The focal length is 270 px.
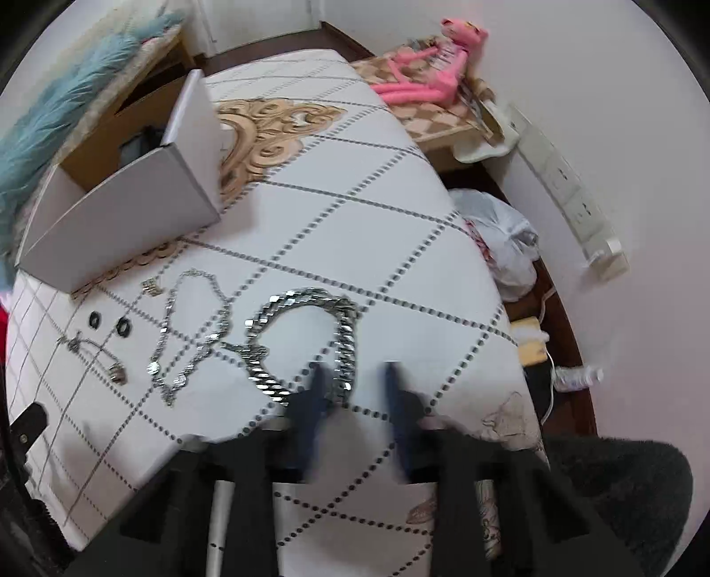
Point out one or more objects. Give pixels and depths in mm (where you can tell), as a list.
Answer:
- thick silver link bracelet [306, 298]
- dark fuzzy stool [621, 488]
- wall power strip [577, 209]: 393 mm
- fine silver necklace [195, 329]
- pink plush toy [426, 67]
- white plastic bag [506, 240]: 462 mm

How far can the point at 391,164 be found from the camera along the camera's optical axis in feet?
0.574

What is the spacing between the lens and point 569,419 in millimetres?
475

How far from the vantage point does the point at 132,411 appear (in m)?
0.120

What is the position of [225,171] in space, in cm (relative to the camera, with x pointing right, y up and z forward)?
(-9.8, 10.0, 17.8)

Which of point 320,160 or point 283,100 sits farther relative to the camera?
point 283,100

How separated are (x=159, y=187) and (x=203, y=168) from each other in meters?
0.033

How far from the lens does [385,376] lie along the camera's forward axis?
0.125m

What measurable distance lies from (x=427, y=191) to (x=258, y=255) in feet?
0.377

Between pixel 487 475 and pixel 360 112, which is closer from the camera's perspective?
pixel 487 475

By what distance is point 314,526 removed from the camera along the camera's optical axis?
10.4 centimetres

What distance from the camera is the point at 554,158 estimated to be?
0.400m

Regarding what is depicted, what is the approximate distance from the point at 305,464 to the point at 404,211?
5.72 inches

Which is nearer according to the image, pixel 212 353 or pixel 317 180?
pixel 212 353

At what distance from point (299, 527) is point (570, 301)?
26.34 inches

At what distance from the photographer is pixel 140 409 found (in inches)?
4.77

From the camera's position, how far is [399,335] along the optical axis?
0.447 feet

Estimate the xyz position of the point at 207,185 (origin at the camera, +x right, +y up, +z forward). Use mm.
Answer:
(-91, 72, 143)
